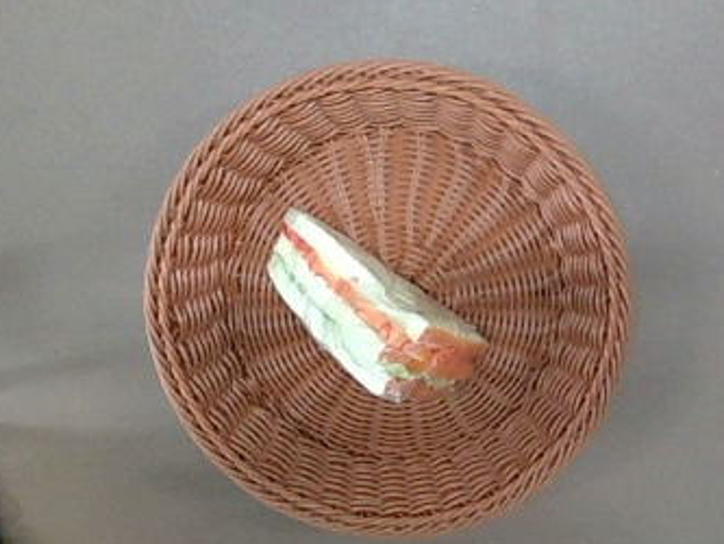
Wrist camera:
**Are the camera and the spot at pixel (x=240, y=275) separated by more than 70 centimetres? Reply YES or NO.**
NO

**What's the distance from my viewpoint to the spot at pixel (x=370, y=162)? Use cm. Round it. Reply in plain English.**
54 centimetres, roughly.

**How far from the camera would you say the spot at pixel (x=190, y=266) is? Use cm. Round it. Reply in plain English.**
The spot at pixel (x=190, y=266) sits about 53 centimetres away.

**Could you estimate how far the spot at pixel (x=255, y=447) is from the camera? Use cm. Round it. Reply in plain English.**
Depth: 55 centimetres.

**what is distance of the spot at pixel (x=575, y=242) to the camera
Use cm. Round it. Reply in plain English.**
I'd say 51 centimetres.

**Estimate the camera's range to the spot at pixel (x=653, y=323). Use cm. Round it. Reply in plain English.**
Maybe 55 centimetres.

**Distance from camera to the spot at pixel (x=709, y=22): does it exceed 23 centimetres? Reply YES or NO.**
YES

